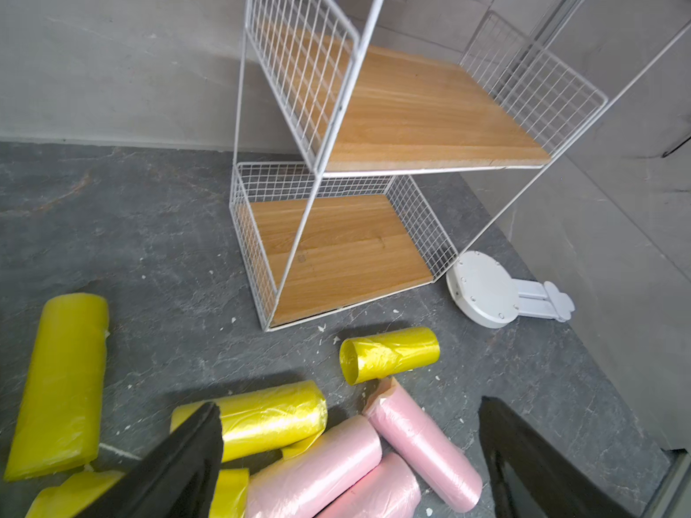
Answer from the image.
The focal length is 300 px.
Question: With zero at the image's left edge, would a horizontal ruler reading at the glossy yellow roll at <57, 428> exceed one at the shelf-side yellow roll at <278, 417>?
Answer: No.

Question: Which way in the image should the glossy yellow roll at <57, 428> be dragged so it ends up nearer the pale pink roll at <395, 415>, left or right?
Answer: Right.

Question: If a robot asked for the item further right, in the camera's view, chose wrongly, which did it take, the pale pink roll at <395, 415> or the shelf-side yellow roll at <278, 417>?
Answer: The shelf-side yellow roll.

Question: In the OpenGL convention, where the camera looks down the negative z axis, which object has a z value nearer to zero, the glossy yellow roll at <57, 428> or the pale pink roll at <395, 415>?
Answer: The glossy yellow roll.

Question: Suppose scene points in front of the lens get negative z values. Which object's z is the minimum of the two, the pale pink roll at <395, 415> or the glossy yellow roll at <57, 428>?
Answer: The pale pink roll.

